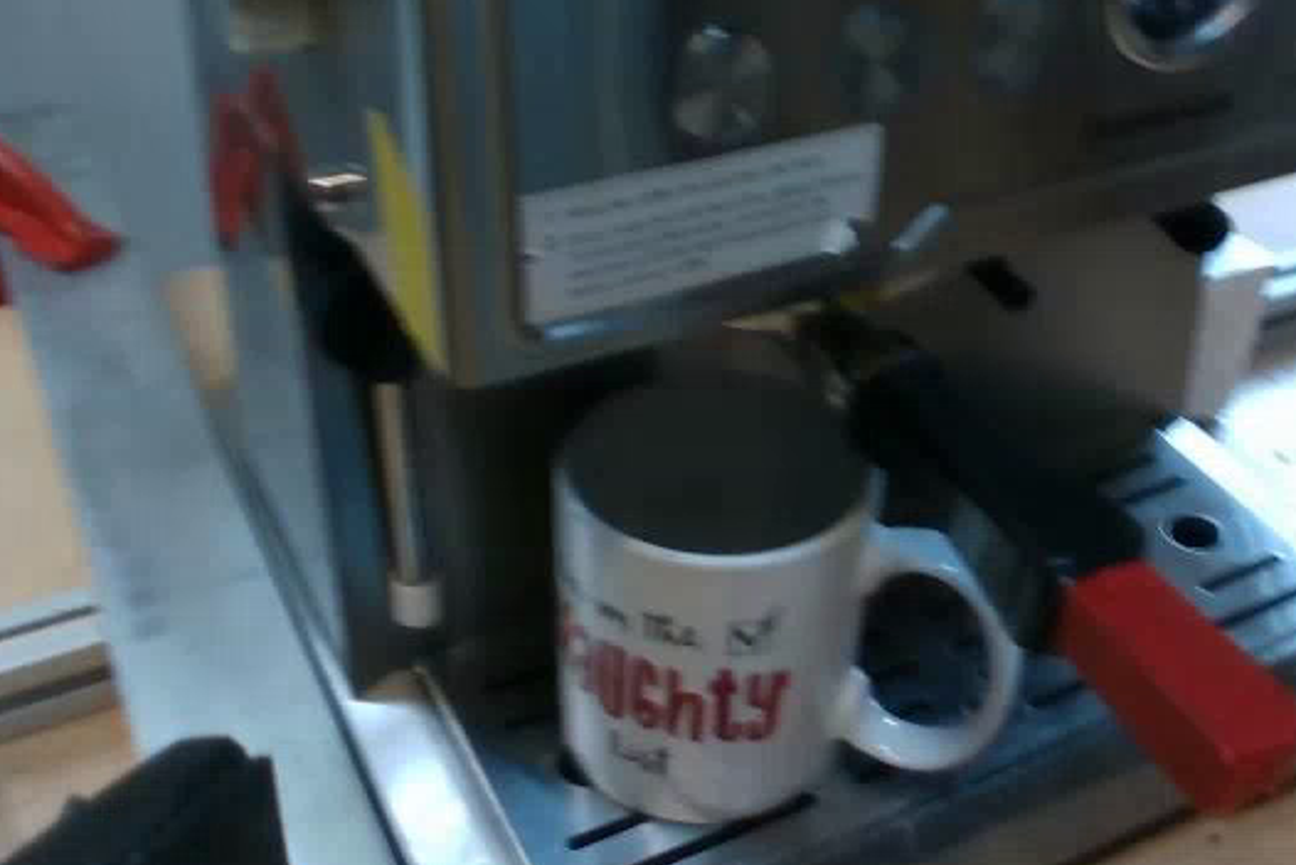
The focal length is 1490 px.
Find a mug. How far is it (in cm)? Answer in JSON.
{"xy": [725, 553], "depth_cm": 35.8}
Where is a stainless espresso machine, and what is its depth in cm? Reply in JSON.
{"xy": [545, 129], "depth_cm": 24.0}
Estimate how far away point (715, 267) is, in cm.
27.2
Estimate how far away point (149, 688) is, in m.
0.436
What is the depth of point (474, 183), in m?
0.240
